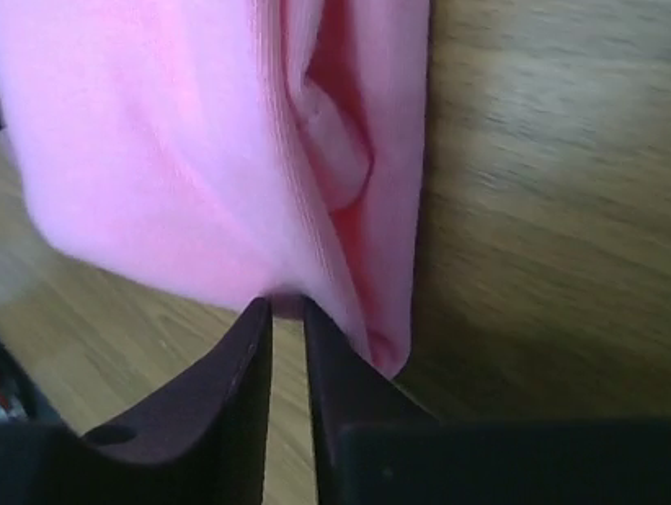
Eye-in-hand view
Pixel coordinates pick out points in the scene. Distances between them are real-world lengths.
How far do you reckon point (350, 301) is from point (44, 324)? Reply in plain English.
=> Looks like 10.5 inches.
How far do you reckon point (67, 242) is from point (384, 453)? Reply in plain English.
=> Looks like 5.8 inches.
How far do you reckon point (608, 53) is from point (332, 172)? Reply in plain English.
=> Looks like 1.8 inches.
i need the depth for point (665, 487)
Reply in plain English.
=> I'd say 1.3 inches.
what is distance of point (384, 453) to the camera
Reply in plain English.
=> I'd estimate 1.3 inches.
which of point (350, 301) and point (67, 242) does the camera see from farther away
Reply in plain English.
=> My answer is point (67, 242).
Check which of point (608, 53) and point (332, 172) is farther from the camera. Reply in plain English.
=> Point (332, 172), it's more distant.
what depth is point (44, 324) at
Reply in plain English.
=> Close to 13.2 inches.
